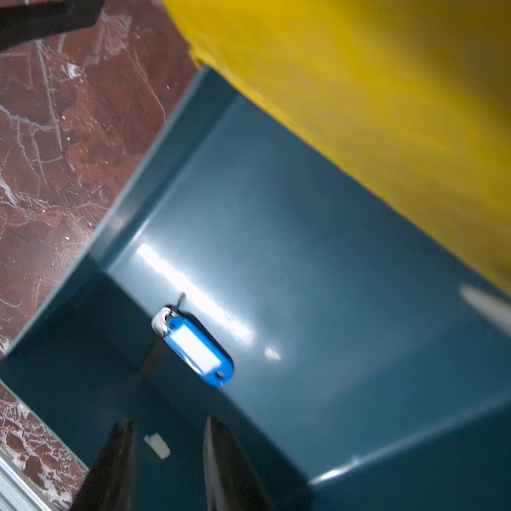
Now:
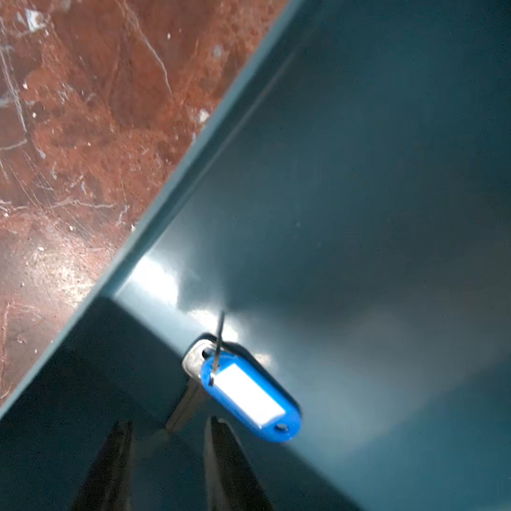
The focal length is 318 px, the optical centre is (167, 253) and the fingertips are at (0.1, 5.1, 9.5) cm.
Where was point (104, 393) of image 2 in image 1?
[99, 340]
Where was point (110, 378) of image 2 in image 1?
[105, 331]
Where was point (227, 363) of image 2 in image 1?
[181, 324]
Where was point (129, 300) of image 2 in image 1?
[118, 275]
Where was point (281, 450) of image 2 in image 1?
[219, 392]
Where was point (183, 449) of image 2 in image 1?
[153, 387]
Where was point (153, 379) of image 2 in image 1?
[132, 334]
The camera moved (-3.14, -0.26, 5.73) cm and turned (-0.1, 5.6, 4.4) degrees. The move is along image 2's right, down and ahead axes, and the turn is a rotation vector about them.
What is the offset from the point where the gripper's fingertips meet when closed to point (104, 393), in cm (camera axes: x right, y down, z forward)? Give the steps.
In image 1: (99, 340)
Lens distortion: small
Without the rotation = (99, 340) rotated by (0.1, -5.6, -4.4) degrees = (73, 348)
Disparity in y = 348 - 393 = -45 px
Pixels from centre = 348 - 253 = 95 px
Depth = (focal length * move down - pixels from centre * move ahead) / disparity = (318 * (-0.26) - 95 * 5.73) / (-45) = (-82.68 - 544.35) / (-45) = -627.03 / (-45) = 13.9 cm
Right of the camera ≈ -2.8 cm
Down from the camera ≈ 5.7 cm
Offset = (right, down, depth) - fingertips = (-2.8, 5.7, 13.9) - (0.1, 5.1, 9.5) = (-2.9, 0.6, 4.4) cm
Between the fingers? no
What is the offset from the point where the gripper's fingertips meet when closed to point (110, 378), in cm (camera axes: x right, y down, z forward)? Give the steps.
In image 1: (105, 331)
Lens distortion: small
Without the rotation = (105, 331) rotated by (0.1, -5.6, -4.4) degrees = (78, 338)
Disparity in y = 338 - 378 = -40 px
Pixels from centre = 338 - 253 = 85 px
Depth = (focal length * move down - pixels from centre * move ahead) / disparity = (318 * (-0.26) - 85 * 5.73) / (-40) = (-82.68 - 487.05) / (-40) = -569.73 / (-40) = 14.2 cm
Right of the camera ≈ -2.6 cm
Down from the camera ≈ 5.2 cm
Offset = (right, down, depth) - fingertips = (-2.6, 5.2, 14.2) - (0.1, 5.1, 9.5) = (-2.7, 0.1, 4.7) cm
Between the fingers? no
